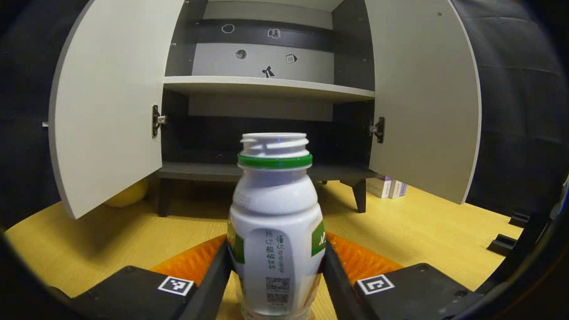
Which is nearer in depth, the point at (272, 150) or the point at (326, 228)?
The point at (272, 150) sits closer.
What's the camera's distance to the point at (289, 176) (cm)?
Close to 10.0cm.
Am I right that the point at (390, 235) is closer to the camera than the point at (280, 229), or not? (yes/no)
No
